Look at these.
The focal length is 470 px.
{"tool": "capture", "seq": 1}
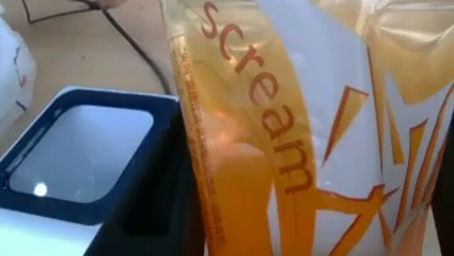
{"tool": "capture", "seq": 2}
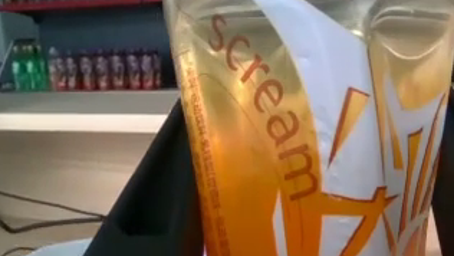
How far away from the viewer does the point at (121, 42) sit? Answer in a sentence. Its depth is about 208.2 cm.
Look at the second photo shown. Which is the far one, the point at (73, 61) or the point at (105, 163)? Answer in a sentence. The point at (73, 61) is further.
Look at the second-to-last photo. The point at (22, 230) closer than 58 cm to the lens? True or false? True.
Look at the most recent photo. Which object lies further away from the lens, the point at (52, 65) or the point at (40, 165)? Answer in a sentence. I think the point at (52, 65).
